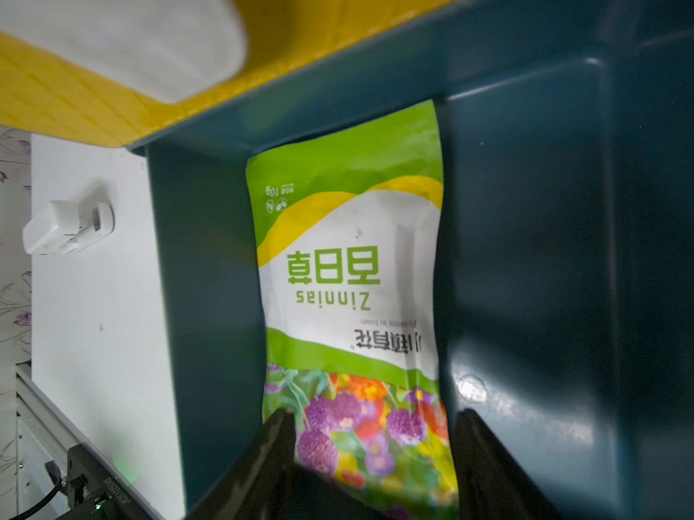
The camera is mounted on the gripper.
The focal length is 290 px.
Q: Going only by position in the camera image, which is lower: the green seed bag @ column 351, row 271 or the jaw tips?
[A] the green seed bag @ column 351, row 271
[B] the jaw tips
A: [B]
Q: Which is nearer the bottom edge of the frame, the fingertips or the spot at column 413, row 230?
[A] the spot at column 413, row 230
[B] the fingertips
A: [B]
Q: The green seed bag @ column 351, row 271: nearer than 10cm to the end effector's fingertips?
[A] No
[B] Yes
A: [B]
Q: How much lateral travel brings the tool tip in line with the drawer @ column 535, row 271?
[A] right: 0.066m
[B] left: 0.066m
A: [A]
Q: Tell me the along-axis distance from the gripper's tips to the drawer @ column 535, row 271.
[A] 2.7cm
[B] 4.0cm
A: [B]
